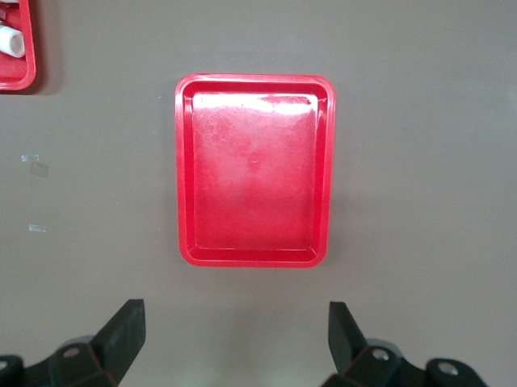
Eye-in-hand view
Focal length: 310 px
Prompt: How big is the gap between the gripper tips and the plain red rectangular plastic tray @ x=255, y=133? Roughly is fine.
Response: 42 centimetres

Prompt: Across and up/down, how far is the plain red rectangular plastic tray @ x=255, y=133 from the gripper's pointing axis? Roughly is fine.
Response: 1 centimetre right, 12 centimetres up

